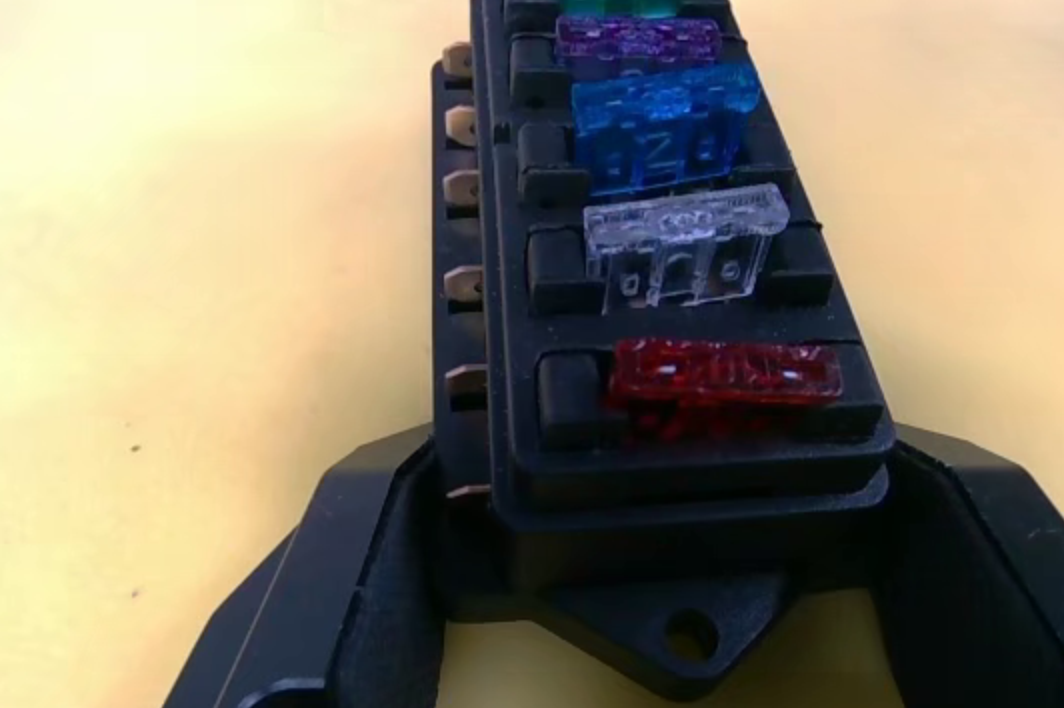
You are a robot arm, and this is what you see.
> The blue fuse at pixel 657,129 — how wide is it in reality? Tell me briefly.
That'd be about 1.3 cm.
> Measure the straight-line distance from the blue fuse at pixel 657,129 to the purple fuse at pixel 601,49. Tell me briefly.
Close to 2.1 cm.
> Could you tell me how long the blue fuse at pixel 657,129 is in the real world? Tell me briefly.
It's 2.1 cm long.
